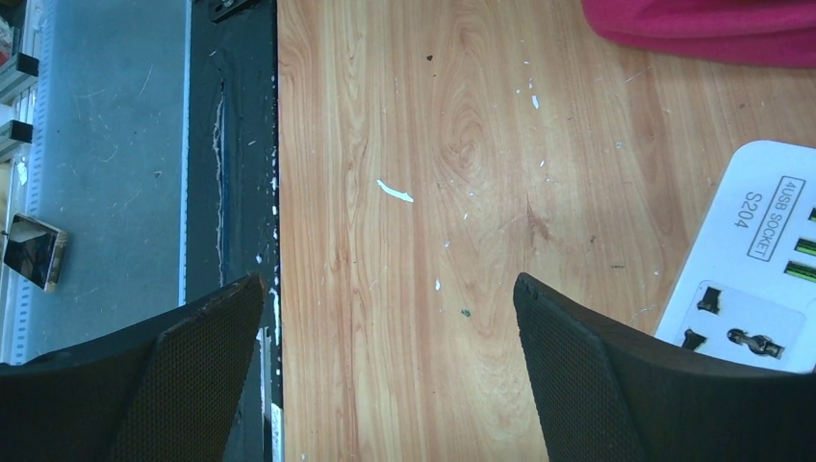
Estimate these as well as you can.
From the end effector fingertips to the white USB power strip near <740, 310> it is 141 millimetres.
